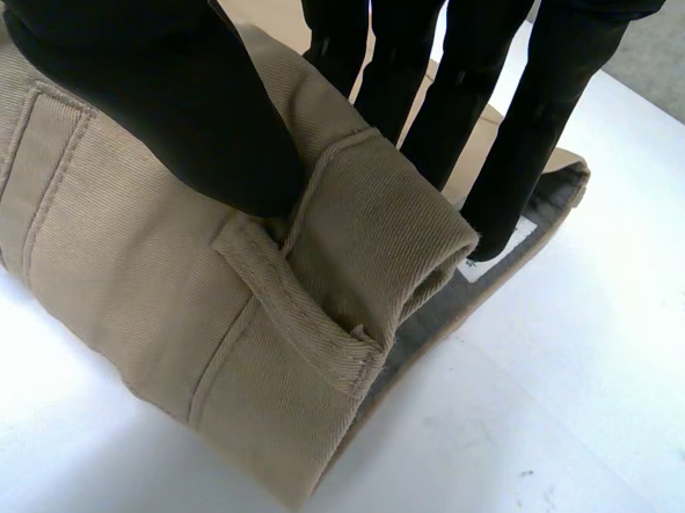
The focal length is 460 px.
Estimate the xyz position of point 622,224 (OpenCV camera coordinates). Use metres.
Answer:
(0.209, -0.024, 0.337)

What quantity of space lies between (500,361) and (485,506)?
6.6cm

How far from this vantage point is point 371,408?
0.18m

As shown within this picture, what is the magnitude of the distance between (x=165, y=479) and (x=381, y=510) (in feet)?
0.24

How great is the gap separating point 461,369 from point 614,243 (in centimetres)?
18.5

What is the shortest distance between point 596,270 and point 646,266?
5.2 centimetres

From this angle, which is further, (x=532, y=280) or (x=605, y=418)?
(x=532, y=280)

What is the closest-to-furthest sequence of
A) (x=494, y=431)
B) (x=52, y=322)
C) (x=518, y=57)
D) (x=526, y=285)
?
1. (x=52, y=322)
2. (x=494, y=431)
3. (x=526, y=285)
4. (x=518, y=57)

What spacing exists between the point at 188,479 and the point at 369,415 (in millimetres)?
68

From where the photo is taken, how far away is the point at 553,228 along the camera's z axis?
27.7 cm

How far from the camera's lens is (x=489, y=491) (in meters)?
0.17

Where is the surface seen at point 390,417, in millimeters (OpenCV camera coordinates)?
(19, 63, 179)

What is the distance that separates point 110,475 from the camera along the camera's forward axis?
0.445 feet

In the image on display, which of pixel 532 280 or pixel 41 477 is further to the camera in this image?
pixel 532 280

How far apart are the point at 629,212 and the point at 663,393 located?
16.6cm

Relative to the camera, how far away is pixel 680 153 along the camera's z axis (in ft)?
1.60

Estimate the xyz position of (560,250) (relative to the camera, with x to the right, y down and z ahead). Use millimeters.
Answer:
(138, -4, 287)

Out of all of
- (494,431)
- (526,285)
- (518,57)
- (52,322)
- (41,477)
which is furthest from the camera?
(518,57)

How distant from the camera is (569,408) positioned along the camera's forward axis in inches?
8.34

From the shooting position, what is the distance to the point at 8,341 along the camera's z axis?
0.483ft

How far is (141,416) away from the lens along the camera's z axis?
14.8 centimetres

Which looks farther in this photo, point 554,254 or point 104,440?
point 554,254

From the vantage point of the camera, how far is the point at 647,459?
0.21 metres
